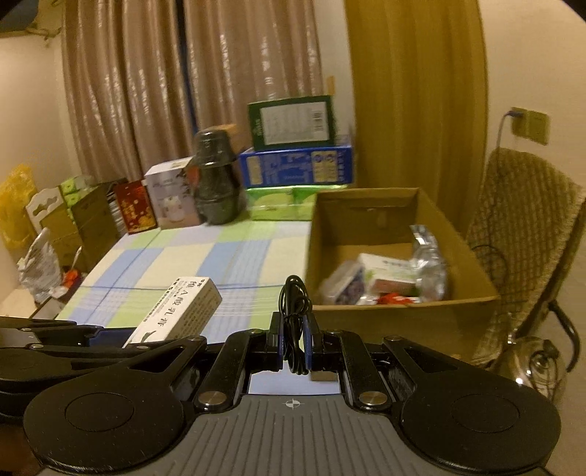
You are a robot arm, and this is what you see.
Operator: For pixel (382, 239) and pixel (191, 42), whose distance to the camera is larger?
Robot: pixel (191, 42)
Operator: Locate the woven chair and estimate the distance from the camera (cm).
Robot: (524, 234), 54cm
